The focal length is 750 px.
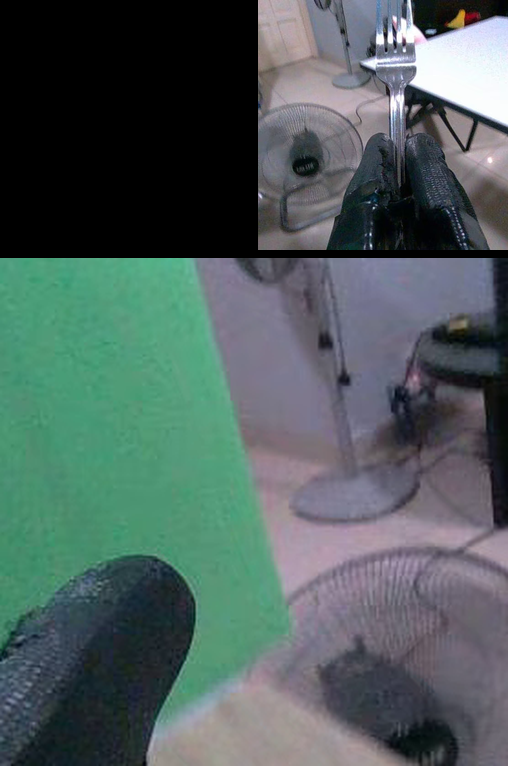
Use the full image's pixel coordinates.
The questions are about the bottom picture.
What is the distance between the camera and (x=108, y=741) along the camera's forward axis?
76 mm

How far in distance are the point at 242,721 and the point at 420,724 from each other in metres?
0.517

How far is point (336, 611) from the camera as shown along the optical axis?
0.860 m

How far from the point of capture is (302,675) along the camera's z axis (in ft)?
2.830

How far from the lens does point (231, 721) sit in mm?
409

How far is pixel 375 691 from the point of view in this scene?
0.879m

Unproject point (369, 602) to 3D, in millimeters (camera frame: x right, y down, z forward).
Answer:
(138, 107, 869)

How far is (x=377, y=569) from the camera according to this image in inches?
33.35

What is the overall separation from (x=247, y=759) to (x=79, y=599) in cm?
32.0

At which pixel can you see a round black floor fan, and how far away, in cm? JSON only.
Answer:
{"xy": [433, 675], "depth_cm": 90.2}

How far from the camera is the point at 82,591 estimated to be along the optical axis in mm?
84

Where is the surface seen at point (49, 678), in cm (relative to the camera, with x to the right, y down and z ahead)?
(-1.8, 1.5, 7.0)

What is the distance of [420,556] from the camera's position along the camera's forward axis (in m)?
0.851
